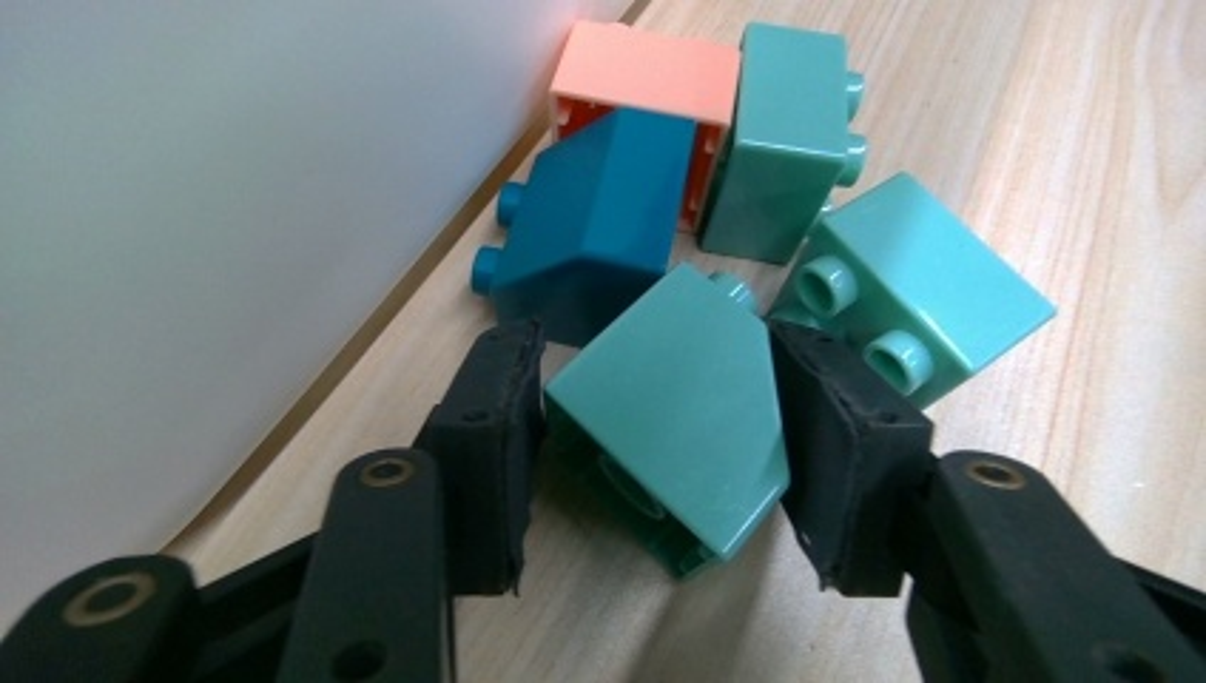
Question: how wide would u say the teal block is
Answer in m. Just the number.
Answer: 0.029

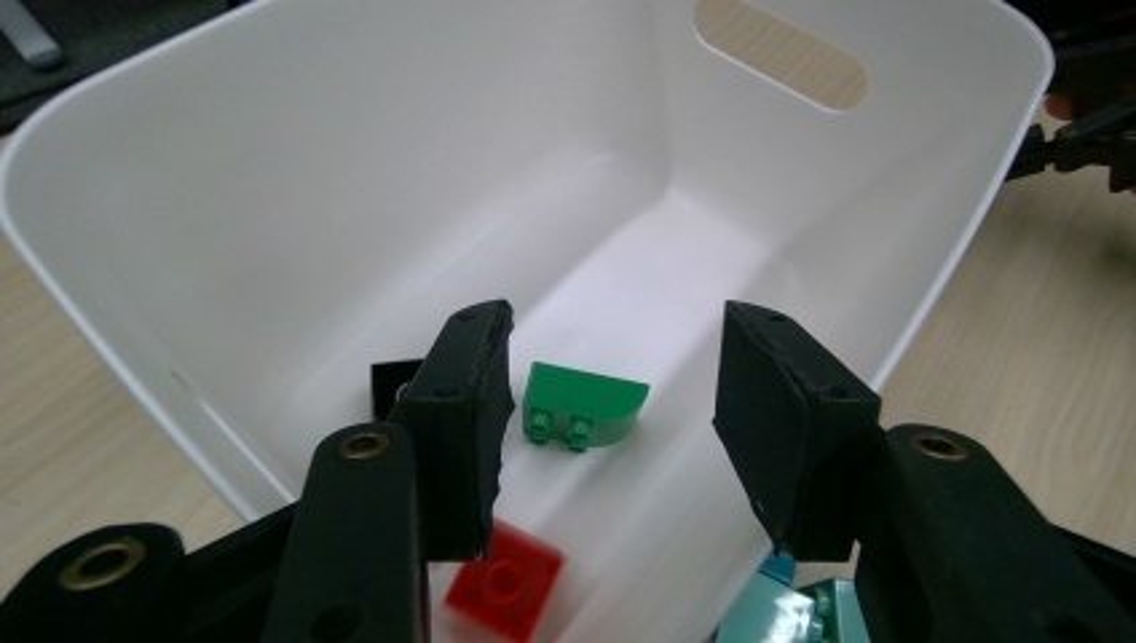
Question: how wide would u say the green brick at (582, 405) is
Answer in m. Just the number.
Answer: 0.045

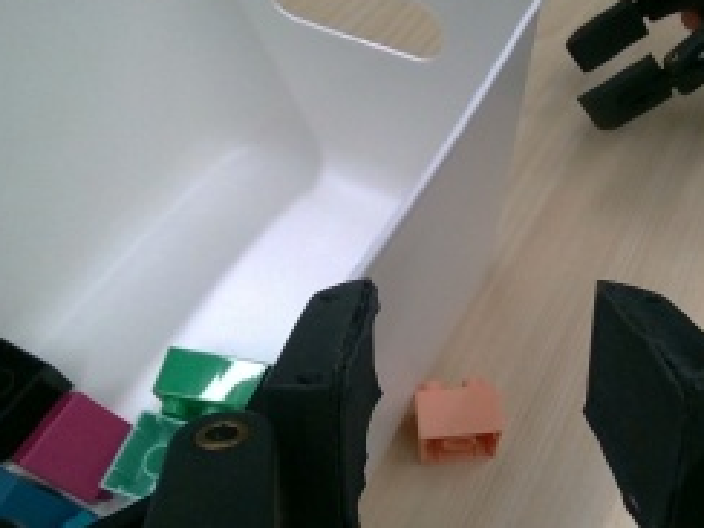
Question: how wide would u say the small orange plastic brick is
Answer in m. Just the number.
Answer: 0.033

